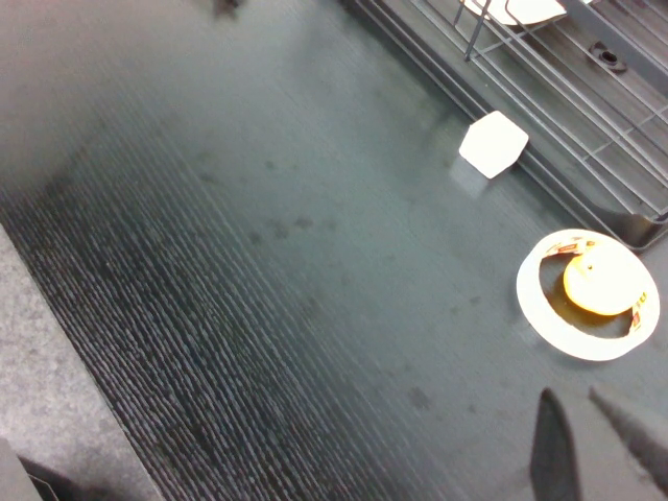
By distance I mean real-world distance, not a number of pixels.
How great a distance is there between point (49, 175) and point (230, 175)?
4.70 inches

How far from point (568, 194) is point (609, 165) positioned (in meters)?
0.04

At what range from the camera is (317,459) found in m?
0.36

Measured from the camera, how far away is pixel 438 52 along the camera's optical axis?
53.2cm

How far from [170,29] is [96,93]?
0.298 ft

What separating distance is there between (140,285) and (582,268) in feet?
0.95

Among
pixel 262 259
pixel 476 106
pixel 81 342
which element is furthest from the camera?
pixel 476 106

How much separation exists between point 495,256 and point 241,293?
18.4 cm

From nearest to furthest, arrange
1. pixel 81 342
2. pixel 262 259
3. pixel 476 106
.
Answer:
1. pixel 81 342
2. pixel 262 259
3. pixel 476 106

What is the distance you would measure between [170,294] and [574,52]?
411mm

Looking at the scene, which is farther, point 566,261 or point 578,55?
point 578,55

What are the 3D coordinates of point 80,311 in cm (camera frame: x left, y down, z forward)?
(15.1, 2.9, 38.5)

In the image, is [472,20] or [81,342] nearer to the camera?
[81,342]

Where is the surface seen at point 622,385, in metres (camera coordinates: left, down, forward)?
(-0.191, 0.080, 0.420)

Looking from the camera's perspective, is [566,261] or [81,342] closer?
[81,342]

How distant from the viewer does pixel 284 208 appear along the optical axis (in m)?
0.45

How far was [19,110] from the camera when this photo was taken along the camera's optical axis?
1.486 ft

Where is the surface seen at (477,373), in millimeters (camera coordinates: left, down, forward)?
(-93, 70, 407)

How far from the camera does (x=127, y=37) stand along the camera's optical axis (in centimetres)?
50.6

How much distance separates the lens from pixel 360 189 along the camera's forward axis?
46.6cm

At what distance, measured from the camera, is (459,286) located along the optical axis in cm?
43.8

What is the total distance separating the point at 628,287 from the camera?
1.404 ft

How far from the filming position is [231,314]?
399mm
